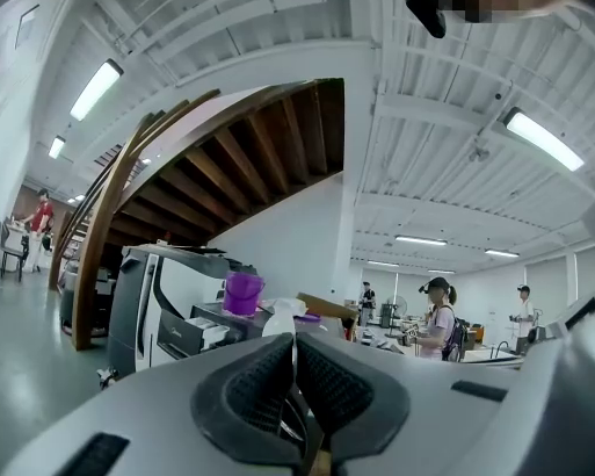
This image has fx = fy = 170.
what depth is the spot at pixel x=310, y=112 at
I need it in m. A rough figure will do. approximately 1.3 m
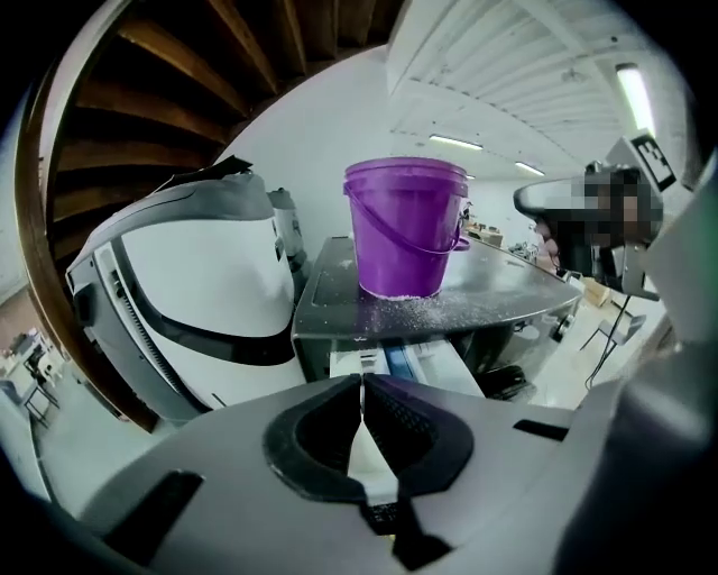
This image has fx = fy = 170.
what depth is the spot at pixel x=232, y=357 at
I need it in m. A rough figure will do. approximately 0.3 m
